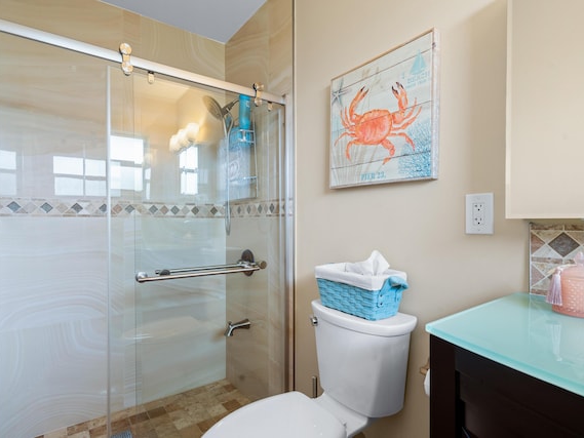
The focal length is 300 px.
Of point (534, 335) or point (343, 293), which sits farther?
point (343, 293)

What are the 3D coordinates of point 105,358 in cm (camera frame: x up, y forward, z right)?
(-84, 176, -112)

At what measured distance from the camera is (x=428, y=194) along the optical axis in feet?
3.35

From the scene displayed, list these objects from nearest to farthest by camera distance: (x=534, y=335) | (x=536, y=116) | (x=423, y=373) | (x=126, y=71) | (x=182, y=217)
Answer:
(x=534, y=335)
(x=536, y=116)
(x=423, y=373)
(x=126, y=71)
(x=182, y=217)

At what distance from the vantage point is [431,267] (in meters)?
1.02

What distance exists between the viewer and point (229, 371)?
1.86 m

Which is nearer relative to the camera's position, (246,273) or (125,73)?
(125,73)

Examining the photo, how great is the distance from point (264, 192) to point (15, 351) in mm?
1568

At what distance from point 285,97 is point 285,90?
0.19ft

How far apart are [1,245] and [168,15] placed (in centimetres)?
169

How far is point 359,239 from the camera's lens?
1266mm

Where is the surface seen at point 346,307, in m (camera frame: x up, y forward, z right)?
(-0.32, 1.06, 0.20)

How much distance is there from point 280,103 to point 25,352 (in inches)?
76.5

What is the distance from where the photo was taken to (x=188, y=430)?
4.99 feet

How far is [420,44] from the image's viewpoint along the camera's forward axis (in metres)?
1.01

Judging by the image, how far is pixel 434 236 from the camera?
1009mm

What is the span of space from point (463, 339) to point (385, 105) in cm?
87

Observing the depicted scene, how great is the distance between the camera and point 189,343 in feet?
5.56

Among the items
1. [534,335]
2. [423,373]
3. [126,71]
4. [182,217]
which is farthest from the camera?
[182,217]

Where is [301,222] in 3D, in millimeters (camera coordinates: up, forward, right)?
(-17, 1626, 50)

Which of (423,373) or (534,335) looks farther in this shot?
(423,373)

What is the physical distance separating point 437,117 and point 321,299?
776 mm

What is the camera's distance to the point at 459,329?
1.96ft
